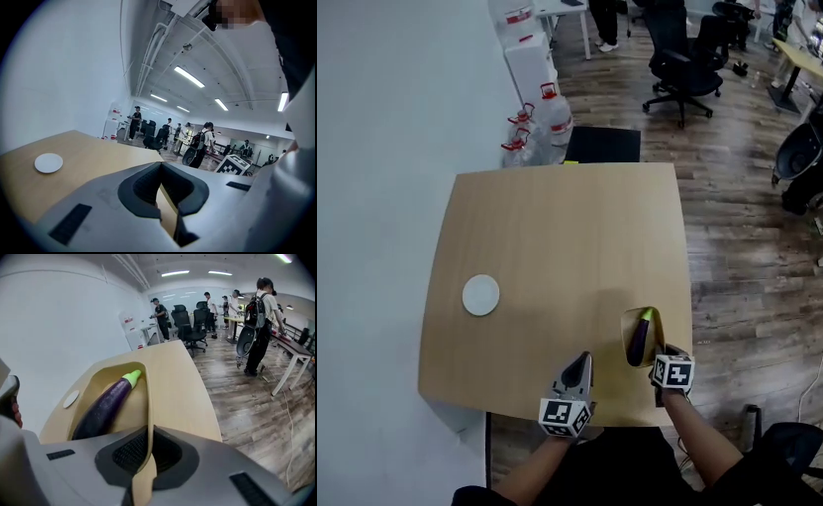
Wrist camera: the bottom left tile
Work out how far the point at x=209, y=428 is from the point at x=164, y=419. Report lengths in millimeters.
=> approximately 109 millimeters
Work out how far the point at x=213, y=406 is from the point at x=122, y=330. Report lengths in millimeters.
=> approximately 2002 millimeters
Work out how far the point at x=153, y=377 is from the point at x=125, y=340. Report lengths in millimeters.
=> approximately 1623 millimeters
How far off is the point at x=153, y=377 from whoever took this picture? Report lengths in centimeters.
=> approximately 35.3 centimeters
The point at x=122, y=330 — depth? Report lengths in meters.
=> approximately 1.525 meters
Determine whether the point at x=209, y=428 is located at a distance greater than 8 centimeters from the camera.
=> yes
